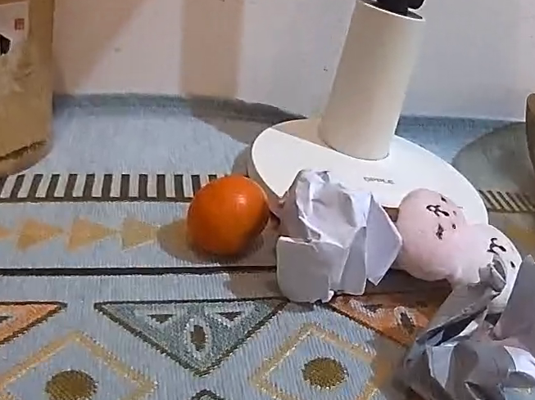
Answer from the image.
If someone blew on the pink plush toy from the side facing away from the middle of the photo, which way would it drift in the image, left or right?

Left

To hold on to the pink plush toy for as long as possible while panning, which way should the camera go, right or left?

Right

